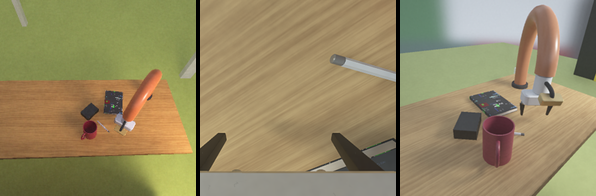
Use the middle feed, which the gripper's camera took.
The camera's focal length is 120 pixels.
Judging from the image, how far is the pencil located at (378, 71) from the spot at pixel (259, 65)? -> approximately 11.7 centimetres
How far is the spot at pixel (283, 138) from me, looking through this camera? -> approximately 15.0 centimetres
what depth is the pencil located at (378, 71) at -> approximately 13.6 centimetres
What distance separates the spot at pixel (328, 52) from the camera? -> approximately 12.8 centimetres
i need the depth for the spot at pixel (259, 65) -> approximately 11.7 centimetres
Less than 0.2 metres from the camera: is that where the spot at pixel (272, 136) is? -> yes
